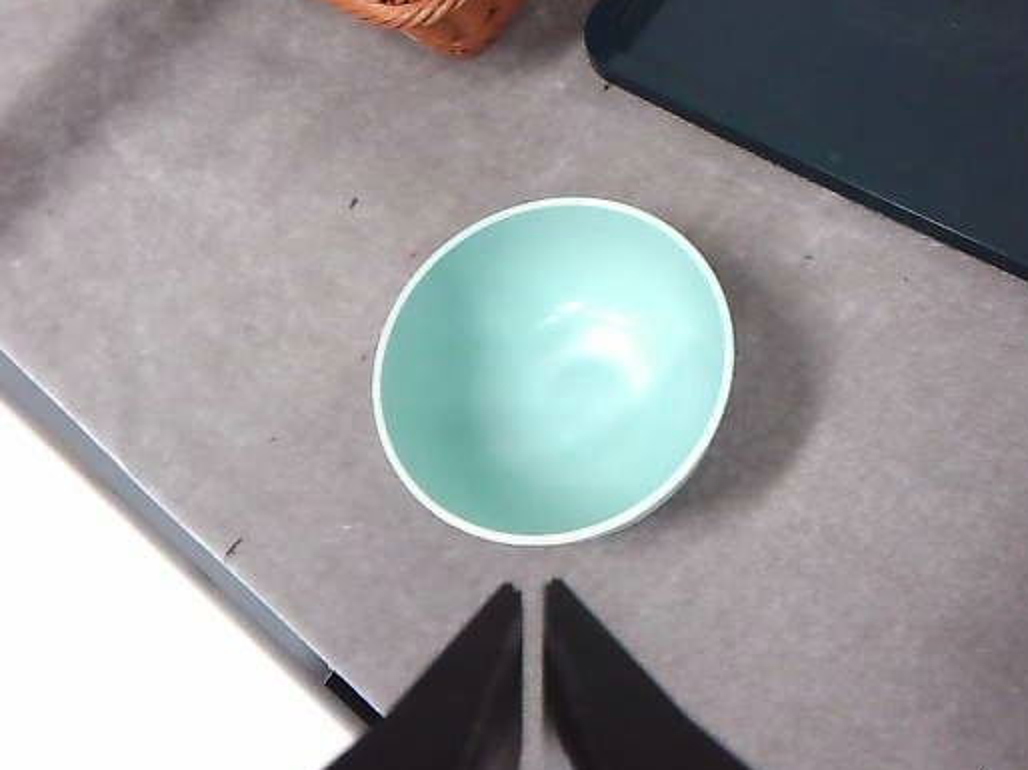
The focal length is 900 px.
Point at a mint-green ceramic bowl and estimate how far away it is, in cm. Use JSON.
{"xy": [557, 369], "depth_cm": 34.5}
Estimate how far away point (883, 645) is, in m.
0.28
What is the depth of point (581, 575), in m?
0.32
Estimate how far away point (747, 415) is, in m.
0.32
